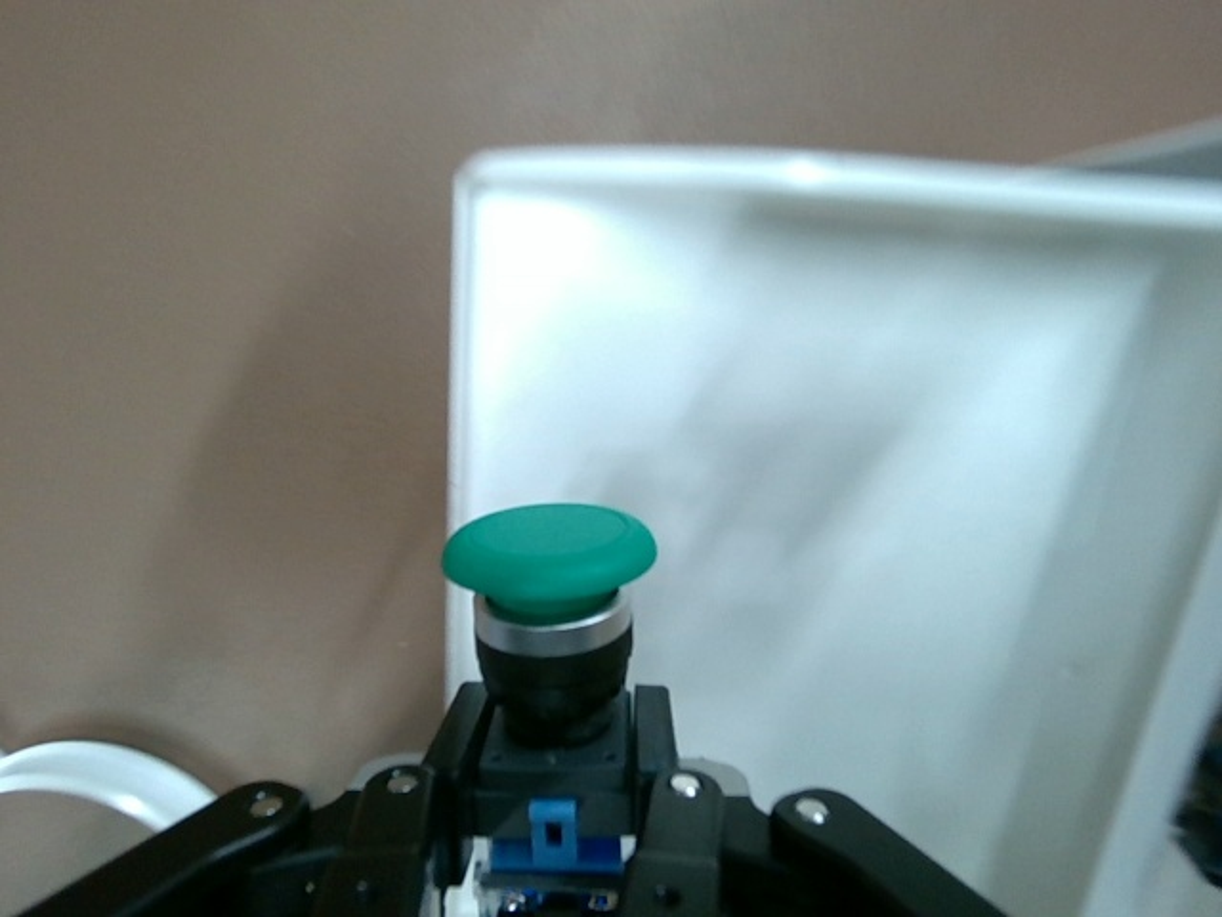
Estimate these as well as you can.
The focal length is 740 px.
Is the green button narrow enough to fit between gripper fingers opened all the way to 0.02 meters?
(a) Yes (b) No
(b) No

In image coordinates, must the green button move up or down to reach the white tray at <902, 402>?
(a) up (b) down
(a) up

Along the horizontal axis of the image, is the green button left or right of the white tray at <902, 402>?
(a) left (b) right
(a) left

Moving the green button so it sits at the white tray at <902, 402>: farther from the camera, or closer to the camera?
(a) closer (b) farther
(b) farther

